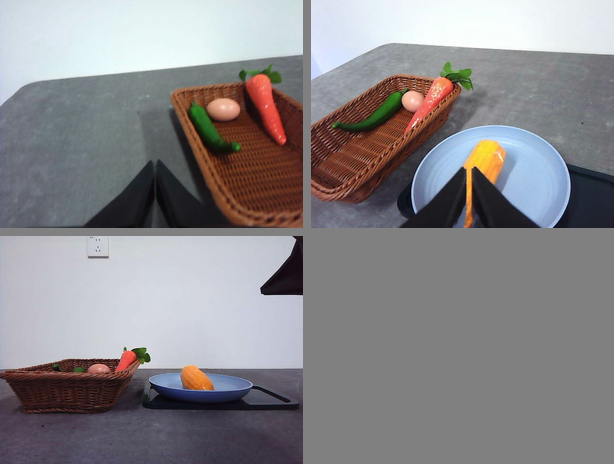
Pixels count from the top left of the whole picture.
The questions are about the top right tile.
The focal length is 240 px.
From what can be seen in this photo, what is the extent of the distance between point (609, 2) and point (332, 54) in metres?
1.230

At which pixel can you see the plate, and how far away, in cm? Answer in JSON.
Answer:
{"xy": [537, 176], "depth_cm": 32.7}

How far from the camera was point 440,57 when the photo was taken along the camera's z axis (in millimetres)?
796

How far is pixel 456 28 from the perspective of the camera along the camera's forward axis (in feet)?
2.645

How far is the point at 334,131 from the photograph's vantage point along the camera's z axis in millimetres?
443

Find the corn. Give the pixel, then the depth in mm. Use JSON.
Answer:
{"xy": [488, 155], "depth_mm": 314}

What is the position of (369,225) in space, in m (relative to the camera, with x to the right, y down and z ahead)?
(-0.121, 0.144, 0.322)

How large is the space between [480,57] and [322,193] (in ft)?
1.840

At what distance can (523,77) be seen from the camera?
1.909 feet

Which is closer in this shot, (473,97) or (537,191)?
(537,191)

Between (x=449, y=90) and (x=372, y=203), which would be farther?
(x=449, y=90)

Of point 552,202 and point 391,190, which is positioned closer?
point 552,202

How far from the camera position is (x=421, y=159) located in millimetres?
410

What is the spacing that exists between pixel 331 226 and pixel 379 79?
0.469 m

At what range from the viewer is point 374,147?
0.437 m

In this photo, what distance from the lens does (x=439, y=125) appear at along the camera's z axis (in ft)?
1.515

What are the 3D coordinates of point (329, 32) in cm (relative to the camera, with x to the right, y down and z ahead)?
(-61.8, -37.7, 115.9)

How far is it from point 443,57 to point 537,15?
30.9 cm

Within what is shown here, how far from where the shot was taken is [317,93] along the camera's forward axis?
0.721m
